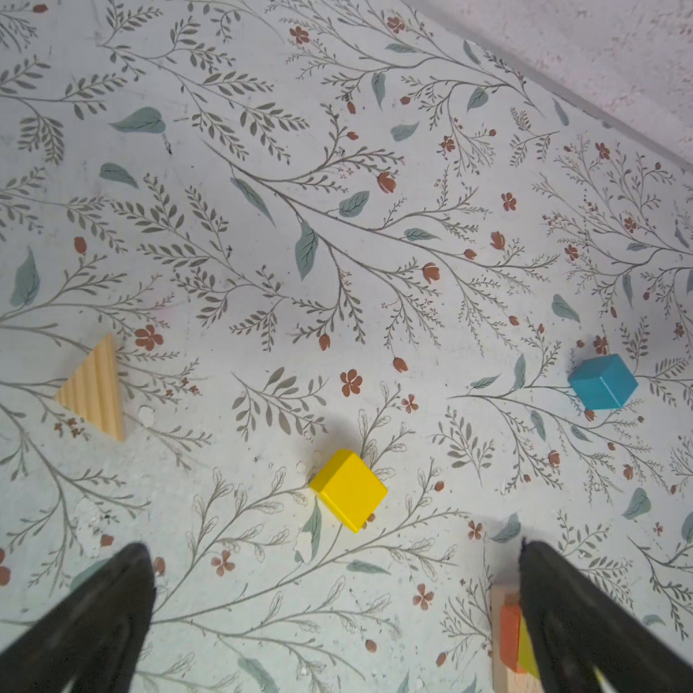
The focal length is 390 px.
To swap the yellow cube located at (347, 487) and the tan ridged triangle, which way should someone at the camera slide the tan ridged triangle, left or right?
Right.
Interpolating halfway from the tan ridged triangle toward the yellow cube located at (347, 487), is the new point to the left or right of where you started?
Right.
